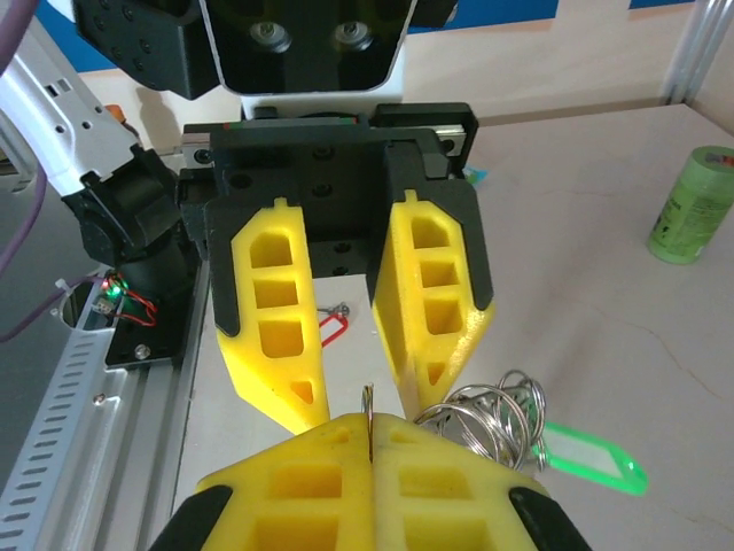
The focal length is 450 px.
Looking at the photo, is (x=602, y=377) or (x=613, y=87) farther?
(x=613, y=87)

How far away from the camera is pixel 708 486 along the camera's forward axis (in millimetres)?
305

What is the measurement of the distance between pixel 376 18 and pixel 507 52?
0.656m

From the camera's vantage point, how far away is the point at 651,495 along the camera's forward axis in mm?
303

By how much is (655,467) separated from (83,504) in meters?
0.412

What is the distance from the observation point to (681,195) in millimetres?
414

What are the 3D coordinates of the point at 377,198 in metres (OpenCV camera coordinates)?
(0.004, -0.026, 0.153)

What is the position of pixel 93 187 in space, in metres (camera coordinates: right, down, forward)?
(-0.209, -0.068, 0.345)

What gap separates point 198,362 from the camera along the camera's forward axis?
408 millimetres

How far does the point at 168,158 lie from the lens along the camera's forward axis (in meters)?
0.670

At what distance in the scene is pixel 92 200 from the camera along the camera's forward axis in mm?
350

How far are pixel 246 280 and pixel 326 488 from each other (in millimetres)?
60

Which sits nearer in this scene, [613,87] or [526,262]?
[526,262]

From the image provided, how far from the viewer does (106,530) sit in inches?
12.28

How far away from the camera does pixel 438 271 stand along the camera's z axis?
0.130 meters

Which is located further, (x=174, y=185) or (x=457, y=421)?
(x=174, y=185)

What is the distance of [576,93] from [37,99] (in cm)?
72.1
